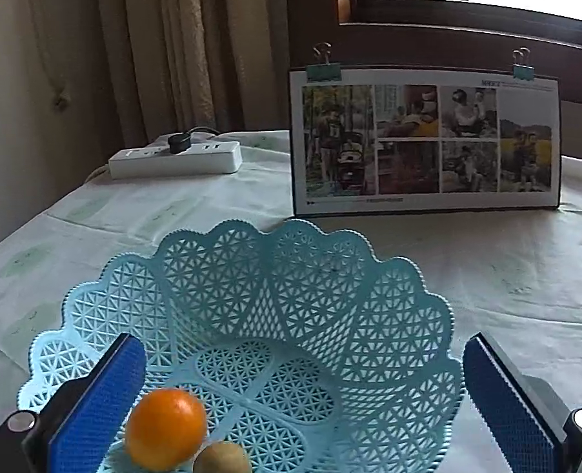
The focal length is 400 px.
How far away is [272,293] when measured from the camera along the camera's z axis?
262 millimetres

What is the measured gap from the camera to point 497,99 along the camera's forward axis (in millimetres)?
343

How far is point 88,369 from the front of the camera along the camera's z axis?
0.196 meters

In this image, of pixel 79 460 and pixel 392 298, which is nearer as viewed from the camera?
pixel 79 460

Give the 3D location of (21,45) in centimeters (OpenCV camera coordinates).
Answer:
(-53.1, -36.8, 57.7)

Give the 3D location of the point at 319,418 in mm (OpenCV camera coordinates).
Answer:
(14, 96, 195)

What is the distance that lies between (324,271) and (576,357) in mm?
182

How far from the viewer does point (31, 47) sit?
0.600 metres

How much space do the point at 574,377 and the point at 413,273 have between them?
13.0 centimetres

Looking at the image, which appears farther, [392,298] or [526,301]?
[526,301]

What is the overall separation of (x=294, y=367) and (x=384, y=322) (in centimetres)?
5.9

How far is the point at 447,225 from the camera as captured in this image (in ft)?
1.156

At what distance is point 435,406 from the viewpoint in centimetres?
15.0

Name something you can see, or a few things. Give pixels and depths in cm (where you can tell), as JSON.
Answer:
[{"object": "family photo calendar", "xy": [425, 143], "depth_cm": 36.0}, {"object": "cloth-covered table", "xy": [531, 269], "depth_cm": 28.4}, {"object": "wood-framed window", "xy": [499, 17]}, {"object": "blue basket", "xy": [370, 321], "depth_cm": 22.5}]

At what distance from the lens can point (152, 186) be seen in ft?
1.563

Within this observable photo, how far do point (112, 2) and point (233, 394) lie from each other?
0.817 metres

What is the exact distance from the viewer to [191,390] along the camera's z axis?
0.214 metres
